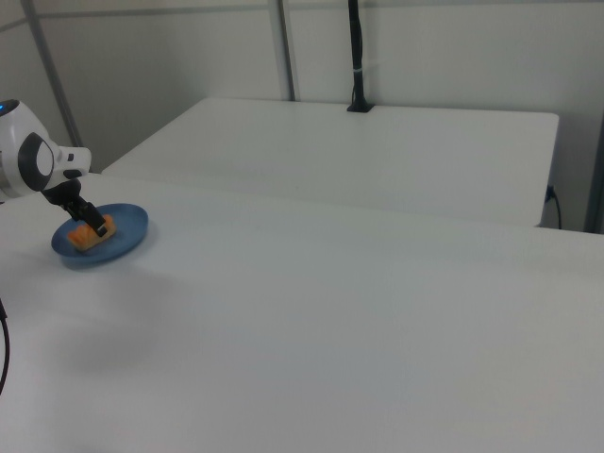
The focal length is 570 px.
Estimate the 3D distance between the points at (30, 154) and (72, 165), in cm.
12.3
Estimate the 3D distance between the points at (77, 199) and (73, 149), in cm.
10.8
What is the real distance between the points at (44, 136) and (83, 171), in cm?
9.6
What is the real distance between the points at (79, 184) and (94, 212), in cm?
6.7
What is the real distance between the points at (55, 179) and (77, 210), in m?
0.106
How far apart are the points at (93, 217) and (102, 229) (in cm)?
5.6
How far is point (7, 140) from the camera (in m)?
1.011
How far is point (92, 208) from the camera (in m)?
1.203
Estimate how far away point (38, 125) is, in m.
1.078
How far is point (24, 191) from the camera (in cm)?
102.4
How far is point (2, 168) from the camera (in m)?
0.996
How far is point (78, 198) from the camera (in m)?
1.206
